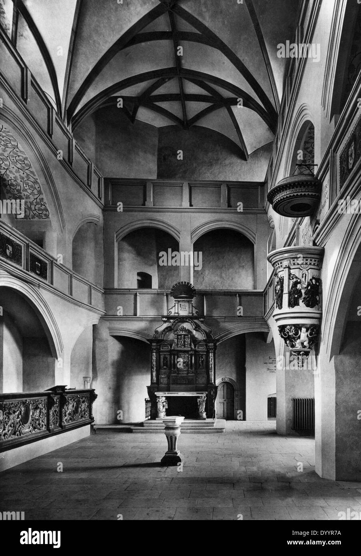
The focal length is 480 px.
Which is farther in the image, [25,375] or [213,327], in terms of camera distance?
[213,327]

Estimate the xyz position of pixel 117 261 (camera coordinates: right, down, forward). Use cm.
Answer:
(-230, -62, 1759)

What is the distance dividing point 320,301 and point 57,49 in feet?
34.5

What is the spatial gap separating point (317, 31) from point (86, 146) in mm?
11047

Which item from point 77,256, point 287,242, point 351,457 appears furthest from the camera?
point 77,256

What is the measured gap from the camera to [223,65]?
1491 cm

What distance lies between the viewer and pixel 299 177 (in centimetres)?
770

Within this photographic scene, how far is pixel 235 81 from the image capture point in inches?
591

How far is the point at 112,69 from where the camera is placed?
50.0 ft

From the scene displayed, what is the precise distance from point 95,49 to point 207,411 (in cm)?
1156

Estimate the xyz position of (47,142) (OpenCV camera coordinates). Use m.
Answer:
(-3.42, -3.50, 12.45)

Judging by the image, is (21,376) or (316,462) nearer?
(316,462)

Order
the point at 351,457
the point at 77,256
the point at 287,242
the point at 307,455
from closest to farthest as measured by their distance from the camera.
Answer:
the point at 351,457 < the point at 307,455 < the point at 287,242 < the point at 77,256

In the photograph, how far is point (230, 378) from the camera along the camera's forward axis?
18.7 metres

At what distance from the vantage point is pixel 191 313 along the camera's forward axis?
16453mm

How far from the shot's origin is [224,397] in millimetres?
18641

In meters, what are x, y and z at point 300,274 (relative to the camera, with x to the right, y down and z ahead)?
(1.91, -0.06, 7.70)

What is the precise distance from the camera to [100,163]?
18562 mm

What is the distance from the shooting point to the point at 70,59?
45.7ft

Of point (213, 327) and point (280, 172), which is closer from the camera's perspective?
point (280, 172)

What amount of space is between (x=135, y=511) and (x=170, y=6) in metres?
12.9

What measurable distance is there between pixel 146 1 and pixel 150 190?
5.97 meters

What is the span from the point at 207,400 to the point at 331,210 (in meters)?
10.4
